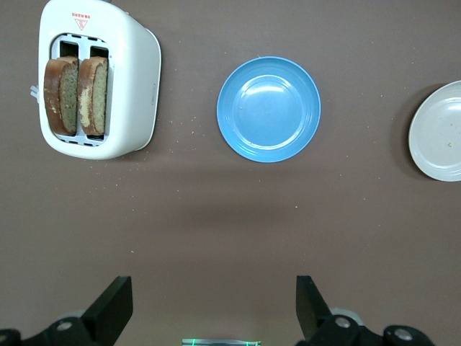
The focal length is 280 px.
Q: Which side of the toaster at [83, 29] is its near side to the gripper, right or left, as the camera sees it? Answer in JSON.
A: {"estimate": "right"}
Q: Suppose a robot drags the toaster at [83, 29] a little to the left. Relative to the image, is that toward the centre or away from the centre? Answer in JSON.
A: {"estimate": "away from the centre"}
